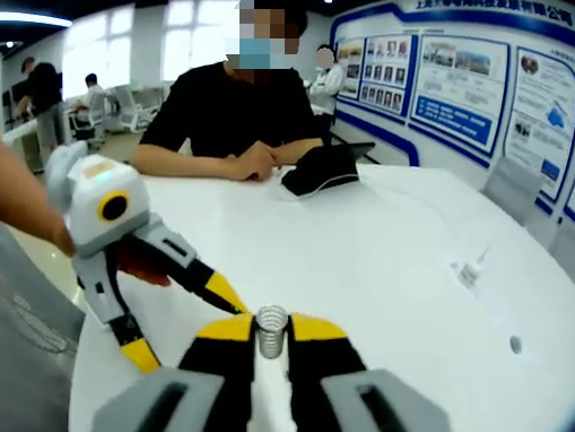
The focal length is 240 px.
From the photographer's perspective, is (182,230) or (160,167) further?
(160,167)

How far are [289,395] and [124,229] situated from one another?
0.214 m

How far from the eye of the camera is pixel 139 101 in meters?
3.345

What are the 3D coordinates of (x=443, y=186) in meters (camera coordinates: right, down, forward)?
(0.568, -0.099, 0.725)

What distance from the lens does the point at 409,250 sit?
0.398 m

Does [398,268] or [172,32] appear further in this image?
[172,32]

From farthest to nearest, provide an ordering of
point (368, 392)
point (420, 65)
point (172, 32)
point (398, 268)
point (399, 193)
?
point (172, 32)
point (420, 65)
point (399, 193)
point (398, 268)
point (368, 392)

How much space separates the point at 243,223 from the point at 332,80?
7.523 feet

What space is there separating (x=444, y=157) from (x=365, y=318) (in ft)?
7.836

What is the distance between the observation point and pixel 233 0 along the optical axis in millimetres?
2815

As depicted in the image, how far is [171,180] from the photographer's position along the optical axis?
0.521 metres

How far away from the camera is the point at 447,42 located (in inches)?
58.24

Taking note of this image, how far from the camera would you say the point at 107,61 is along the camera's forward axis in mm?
2681

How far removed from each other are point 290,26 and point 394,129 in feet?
8.901

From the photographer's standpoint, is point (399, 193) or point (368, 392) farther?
point (399, 193)

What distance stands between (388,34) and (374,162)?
1.853 m

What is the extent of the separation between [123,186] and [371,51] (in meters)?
3.675

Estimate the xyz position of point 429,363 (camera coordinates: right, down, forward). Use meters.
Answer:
(0.176, 0.182, 0.211)

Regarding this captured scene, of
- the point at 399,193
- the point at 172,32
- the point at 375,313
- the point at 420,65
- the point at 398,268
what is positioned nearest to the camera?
the point at 375,313

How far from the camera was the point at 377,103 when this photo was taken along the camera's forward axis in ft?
9.310

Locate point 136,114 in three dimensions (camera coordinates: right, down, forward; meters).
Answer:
(-1.559, -1.034, 1.931)

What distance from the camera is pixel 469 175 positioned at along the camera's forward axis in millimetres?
1721

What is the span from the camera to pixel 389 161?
2856 millimetres
